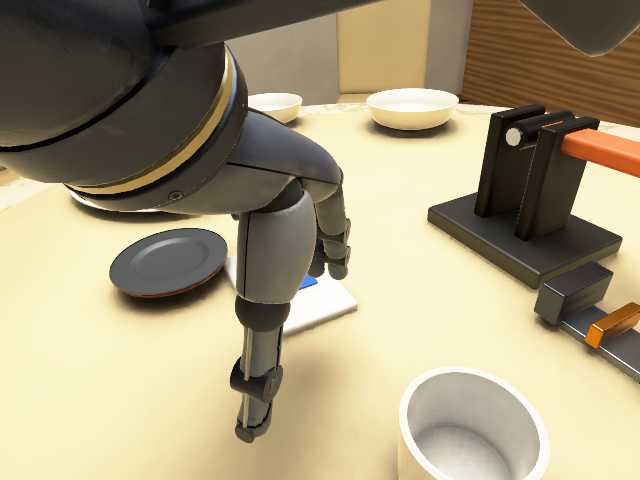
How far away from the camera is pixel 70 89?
0.07 m

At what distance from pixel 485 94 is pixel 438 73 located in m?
0.45

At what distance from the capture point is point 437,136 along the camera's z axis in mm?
722

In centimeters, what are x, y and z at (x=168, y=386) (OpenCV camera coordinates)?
(-11.1, 10.7, 29.5)

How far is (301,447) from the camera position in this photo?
0.823ft

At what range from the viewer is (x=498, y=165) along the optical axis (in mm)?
401

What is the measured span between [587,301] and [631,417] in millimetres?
92

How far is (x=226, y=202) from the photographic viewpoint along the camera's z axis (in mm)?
124

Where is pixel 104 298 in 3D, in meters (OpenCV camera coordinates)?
(-0.205, 0.056, 0.384)

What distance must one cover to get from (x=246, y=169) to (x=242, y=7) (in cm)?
5.8

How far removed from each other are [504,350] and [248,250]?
24.3cm

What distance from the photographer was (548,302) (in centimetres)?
31.2

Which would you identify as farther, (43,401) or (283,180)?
(43,401)

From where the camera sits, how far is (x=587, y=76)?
8.862 ft

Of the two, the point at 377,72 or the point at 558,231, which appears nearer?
the point at 558,231

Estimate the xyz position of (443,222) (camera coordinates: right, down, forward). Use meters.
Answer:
(0.136, -0.019, 0.445)

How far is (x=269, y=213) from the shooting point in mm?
143

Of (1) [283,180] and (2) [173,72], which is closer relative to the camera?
(2) [173,72]

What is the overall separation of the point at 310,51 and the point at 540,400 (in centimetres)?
309.3

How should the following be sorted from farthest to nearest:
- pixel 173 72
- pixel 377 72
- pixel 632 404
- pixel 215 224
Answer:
pixel 377 72 → pixel 215 224 → pixel 632 404 → pixel 173 72

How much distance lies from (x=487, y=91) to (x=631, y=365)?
366.5cm

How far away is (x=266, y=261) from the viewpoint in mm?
147

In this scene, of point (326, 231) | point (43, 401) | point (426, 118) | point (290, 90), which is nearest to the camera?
point (326, 231)
